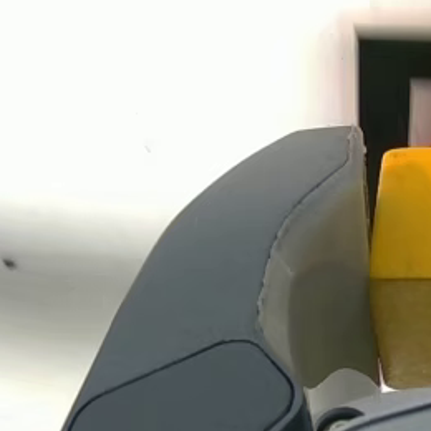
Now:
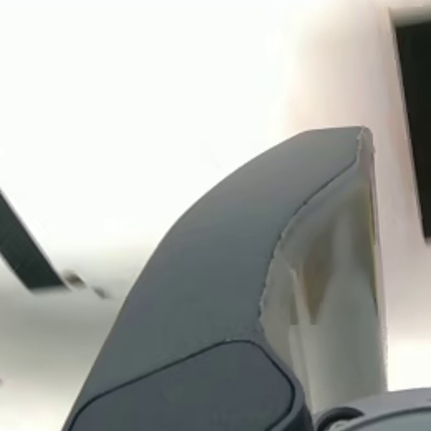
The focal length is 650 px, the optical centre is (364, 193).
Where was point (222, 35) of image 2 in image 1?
[171, 18]
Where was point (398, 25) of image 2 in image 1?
[363, 41]
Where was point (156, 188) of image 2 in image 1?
[81, 165]
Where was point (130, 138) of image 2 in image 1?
[57, 109]
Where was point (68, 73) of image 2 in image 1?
out of view
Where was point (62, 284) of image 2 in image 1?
out of view
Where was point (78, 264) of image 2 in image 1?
out of view
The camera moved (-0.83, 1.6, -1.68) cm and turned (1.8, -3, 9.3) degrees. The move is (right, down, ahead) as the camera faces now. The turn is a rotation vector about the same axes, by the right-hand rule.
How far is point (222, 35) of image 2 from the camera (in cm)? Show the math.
Same point in image 1: (171, 18)
Lens distortion: small
With the camera's turn undone = (171, 18) rotated by (-1.8, 3, -9.3) degrees = (185, 72)
Shift in x = 185 - 222 = -37 px
Pixels from centre = 185 - 364 = -179 px
Depth = (focal length * move right - pixels from centre * move ahead) / shift = (650 * (-0.83) - (-179) * (-1.68)) / (-37) = (-539.5 - 300.72) / (-37) = -840.22 / (-37) = 22.7 cm
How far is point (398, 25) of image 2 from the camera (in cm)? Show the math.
Same point in image 1: (363, 41)
Lens distortion: small
With the camera's turn undone = (363, 41) rotated by (-1.8, 3, -9.3) degrees = (374, 62)
Shift in y = 62 - 25 = 37 px
Pixels from centre = 62 - 193 = -131 px
Depth = (focal length * move down - pixels from centre * move ahead) / shift = (650 * 1.6 - (-131) * (-1.68)) / 37 = (1040 - 220.08) / 37 = 819.92 / 37 = 22.2 cm
